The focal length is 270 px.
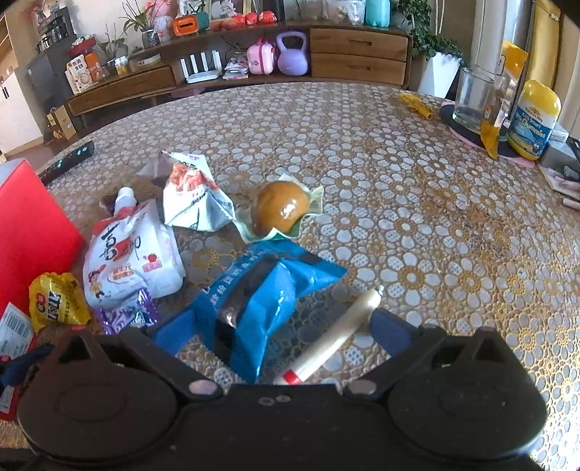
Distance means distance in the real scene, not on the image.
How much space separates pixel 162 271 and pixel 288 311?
8.1 centimetres

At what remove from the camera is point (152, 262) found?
0.505ft

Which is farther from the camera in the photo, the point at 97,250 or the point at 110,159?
the point at 110,159

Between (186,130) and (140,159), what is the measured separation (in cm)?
7.3

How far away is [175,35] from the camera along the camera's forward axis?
1277mm

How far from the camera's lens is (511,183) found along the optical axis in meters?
0.220

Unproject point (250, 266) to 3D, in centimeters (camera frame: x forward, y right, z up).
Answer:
(14.5, -1.8, -1.1)

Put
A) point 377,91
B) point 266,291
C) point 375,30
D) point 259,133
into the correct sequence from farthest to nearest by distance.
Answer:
point 375,30
point 377,91
point 259,133
point 266,291

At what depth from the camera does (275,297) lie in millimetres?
132

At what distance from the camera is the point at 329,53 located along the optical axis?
1110mm

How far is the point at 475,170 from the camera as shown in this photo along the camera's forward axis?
9.23 inches

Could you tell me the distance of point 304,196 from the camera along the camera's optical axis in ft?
0.618

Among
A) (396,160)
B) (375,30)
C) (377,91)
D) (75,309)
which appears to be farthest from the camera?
(375,30)

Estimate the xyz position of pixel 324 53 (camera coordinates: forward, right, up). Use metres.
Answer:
(1.117, 0.210, 0.988)

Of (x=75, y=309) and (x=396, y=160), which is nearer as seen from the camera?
(x=75, y=309)

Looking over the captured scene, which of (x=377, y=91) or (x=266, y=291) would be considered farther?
(x=377, y=91)

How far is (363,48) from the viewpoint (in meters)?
1.041

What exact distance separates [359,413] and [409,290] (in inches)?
5.22

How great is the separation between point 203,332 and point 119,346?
2.68 inches

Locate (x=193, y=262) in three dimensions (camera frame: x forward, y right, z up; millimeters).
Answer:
(190, -66, -12)

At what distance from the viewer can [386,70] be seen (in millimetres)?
1110

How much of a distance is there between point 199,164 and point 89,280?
14.4 cm
